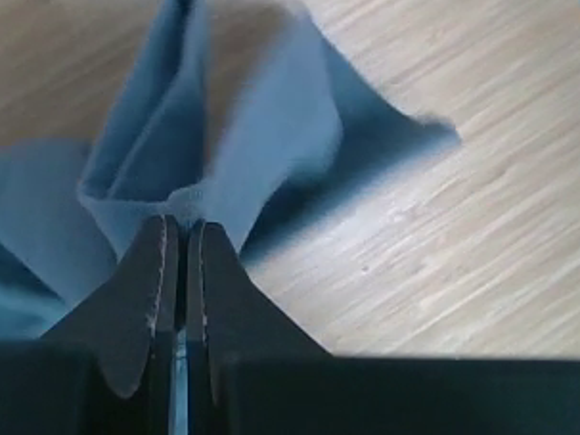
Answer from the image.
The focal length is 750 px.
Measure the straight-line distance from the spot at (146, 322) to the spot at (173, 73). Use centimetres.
The distance from the spot at (146, 322) to the spot at (173, 73) is 26.8 centimetres.
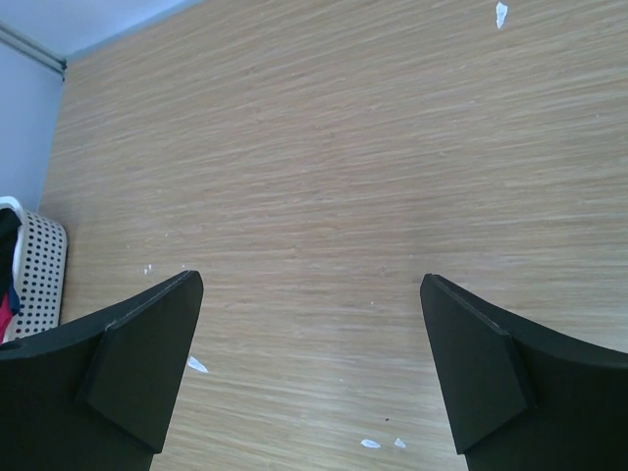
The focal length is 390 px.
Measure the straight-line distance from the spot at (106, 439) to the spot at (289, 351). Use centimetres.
The distance from the spot at (106, 439) to the spot at (289, 351) is 33.7 centimetres.
